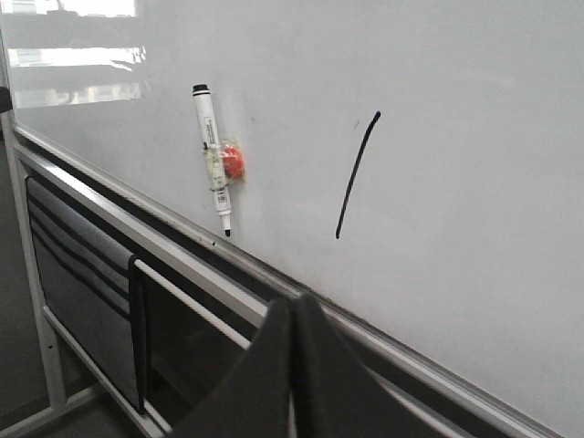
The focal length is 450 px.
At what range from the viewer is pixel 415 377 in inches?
12.60

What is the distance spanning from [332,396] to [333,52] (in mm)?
273

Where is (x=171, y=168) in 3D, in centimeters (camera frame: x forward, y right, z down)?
(48.8, -13.6, -4.5)

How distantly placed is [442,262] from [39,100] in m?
0.69

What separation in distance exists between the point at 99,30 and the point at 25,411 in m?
1.04

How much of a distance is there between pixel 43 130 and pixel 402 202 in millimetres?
663

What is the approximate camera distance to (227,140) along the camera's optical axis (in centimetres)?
40.8

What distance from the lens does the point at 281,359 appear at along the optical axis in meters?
0.08

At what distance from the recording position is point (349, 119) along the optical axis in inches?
12.20

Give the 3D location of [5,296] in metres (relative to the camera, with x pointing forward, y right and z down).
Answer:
(0.979, -0.631, 0.188)

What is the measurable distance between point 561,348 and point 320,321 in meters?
0.21

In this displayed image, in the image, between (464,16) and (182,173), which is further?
(182,173)

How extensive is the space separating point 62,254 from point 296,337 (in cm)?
81.8

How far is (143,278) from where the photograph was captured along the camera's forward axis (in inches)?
24.62

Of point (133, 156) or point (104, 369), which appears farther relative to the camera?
point (104, 369)

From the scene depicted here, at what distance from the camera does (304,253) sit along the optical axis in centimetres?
37.1

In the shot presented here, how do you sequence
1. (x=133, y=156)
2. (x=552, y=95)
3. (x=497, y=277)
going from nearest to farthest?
(x=552, y=95) < (x=497, y=277) < (x=133, y=156)

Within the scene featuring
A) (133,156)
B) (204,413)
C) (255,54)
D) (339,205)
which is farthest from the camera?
(133,156)

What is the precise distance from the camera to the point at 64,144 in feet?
2.25

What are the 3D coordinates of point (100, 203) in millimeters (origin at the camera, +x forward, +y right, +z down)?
(638, -277, -8)

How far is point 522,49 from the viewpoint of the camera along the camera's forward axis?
0.746ft

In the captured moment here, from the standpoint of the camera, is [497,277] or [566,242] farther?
[497,277]

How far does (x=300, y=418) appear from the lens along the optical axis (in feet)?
0.29
